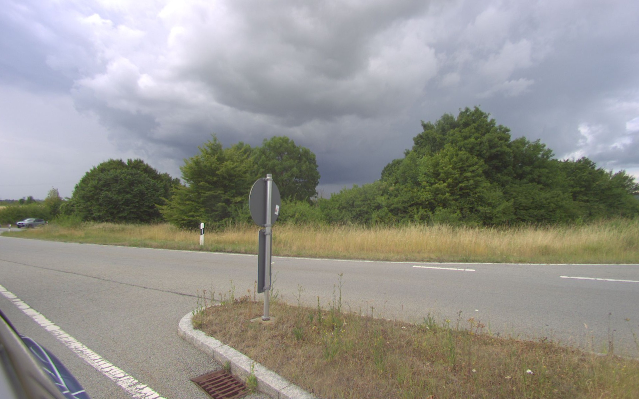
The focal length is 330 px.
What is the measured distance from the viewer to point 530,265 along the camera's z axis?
9.03 meters

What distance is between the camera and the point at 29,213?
214 feet

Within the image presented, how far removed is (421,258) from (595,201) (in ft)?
89.7

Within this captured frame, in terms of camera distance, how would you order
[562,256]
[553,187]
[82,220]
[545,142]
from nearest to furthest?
[562,256]
[553,187]
[545,142]
[82,220]

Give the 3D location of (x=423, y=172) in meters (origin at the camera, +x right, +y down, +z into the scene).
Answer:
(7.91, -1.86, 24.04)

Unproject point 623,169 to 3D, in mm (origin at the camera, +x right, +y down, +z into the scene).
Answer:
(29735, -2699, 31979)

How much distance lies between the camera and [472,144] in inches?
987

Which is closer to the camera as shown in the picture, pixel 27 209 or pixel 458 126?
pixel 458 126

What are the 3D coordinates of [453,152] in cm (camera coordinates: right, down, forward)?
(1010, -327, 2406)

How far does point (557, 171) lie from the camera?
25737 millimetres

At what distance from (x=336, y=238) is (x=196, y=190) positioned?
11.4 metres

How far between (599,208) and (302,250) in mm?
28890

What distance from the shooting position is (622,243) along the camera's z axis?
41.4ft

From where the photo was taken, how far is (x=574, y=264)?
938cm

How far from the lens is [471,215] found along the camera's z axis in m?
23.0

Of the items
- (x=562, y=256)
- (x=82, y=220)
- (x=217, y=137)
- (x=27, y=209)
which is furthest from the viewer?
(x=27, y=209)

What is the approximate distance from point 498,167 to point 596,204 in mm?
10368

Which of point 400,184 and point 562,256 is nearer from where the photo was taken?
point 562,256

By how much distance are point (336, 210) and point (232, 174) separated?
24.5 ft

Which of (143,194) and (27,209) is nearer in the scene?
(143,194)

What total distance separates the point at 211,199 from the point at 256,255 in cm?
1254

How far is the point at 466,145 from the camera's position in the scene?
25.1 metres

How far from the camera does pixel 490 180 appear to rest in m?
25.3
